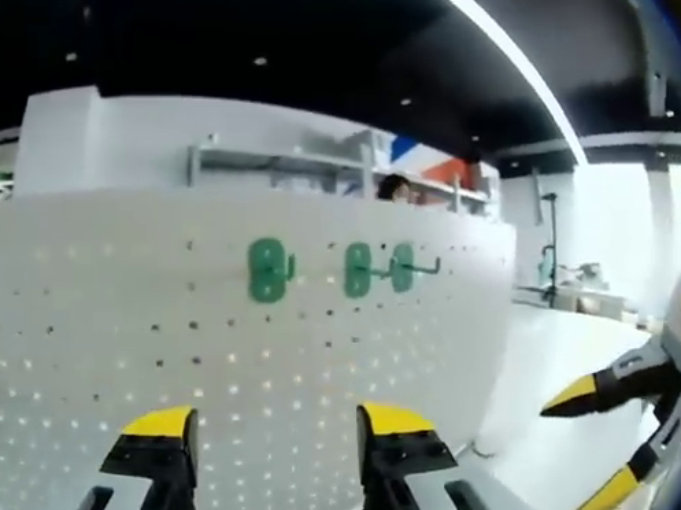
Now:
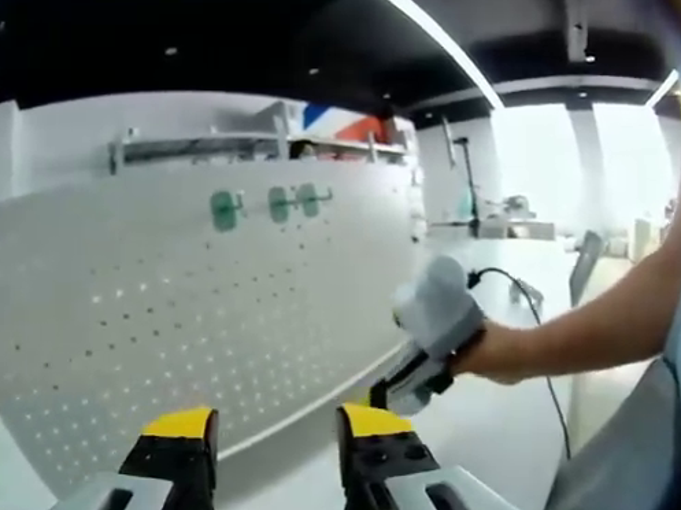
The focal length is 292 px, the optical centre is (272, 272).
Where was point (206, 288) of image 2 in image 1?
[216, 384]
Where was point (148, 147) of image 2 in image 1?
[226, 157]
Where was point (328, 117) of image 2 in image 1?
[415, 153]
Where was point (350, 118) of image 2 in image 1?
[436, 157]
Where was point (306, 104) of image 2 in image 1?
[394, 137]
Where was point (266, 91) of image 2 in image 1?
[355, 117]
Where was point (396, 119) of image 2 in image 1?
[482, 165]
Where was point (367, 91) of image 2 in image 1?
[457, 130]
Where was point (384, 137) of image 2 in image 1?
[469, 183]
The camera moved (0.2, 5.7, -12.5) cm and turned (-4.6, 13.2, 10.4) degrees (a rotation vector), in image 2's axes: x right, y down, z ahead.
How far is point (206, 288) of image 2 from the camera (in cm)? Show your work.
Same point in image 1: (216, 384)
Lens distortion: too large to triangulate
Depth by eye: about 31.4 cm
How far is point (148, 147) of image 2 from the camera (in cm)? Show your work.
Same point in image 1: (226, 157)
Lens distortion: too large to triangulate
Depth by eye: about 204.5 cm
